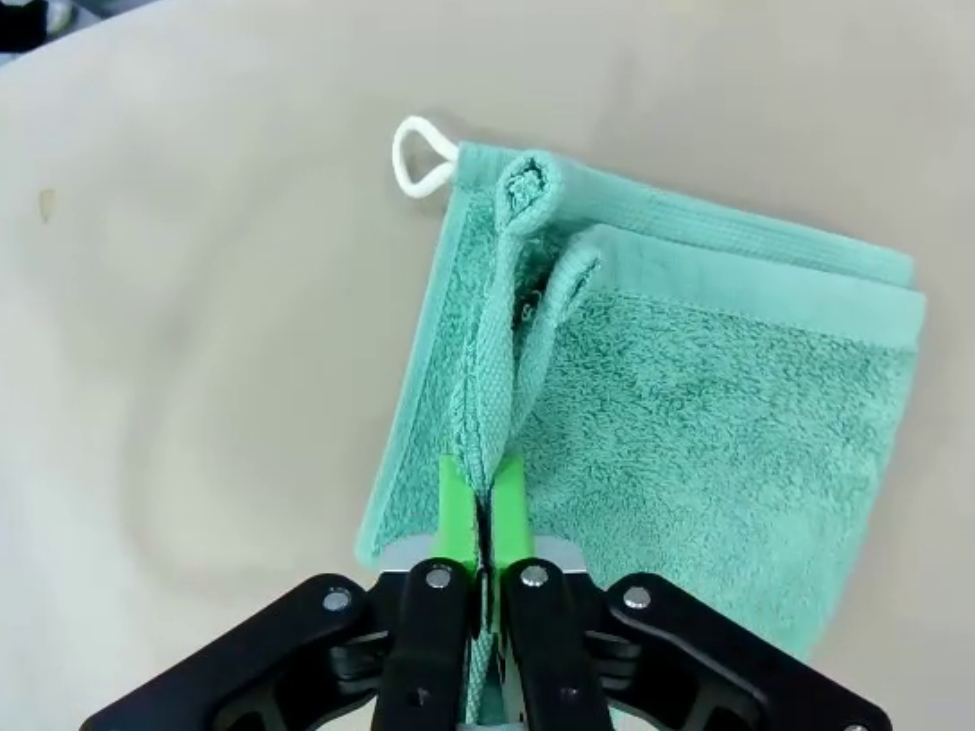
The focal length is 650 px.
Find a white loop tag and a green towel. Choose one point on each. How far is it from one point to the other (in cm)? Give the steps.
White loop tag: at (420, 189), depth ≈ 24.4 cm
Green towel: at (694, 364), depth ≈ 20.4 cm
Offset across the image ≈ 11.3 cm
Depth offset = 24.4 - 20.4 = 4.0 cm
Straight-line distance = sqrt(offset across the image^2 + depth offset^2) = sqrt(11.3^2 + 4.0^2) = 12.0 cm
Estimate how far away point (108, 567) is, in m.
0.31
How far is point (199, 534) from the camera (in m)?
0.29
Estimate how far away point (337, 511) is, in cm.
26.3
